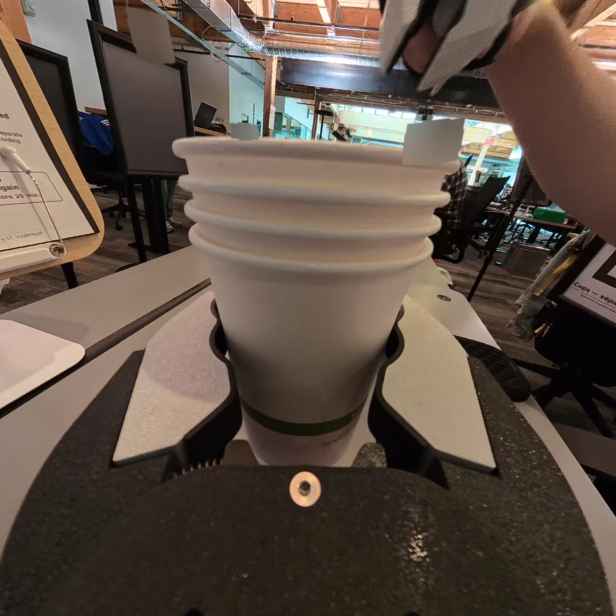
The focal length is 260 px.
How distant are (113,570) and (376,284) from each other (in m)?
0.076

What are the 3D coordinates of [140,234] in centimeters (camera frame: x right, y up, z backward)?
(-95.9, 42.2, -147.5)

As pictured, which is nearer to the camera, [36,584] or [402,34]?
[36,584]

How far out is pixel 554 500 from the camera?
5.2 cm

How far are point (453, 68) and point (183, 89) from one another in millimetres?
922

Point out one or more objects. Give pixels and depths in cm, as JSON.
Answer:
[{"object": "grey table", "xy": [100, 310], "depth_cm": 40.5}]

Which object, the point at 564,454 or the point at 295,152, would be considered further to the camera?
the point at 564,454

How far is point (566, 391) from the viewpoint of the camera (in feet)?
4.225

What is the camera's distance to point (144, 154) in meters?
0.734

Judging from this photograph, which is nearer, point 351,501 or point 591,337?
point 351,501

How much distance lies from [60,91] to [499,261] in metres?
5.013

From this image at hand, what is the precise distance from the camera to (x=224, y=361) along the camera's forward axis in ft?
0.275

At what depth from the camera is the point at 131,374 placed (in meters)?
0.077

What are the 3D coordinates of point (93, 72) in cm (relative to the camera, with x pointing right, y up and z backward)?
(-317.6, 347.5, -382.2)

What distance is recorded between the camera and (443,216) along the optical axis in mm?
2005

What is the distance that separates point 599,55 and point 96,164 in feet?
23.037

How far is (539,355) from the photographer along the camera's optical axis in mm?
1826

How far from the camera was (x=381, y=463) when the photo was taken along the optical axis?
0.187ft
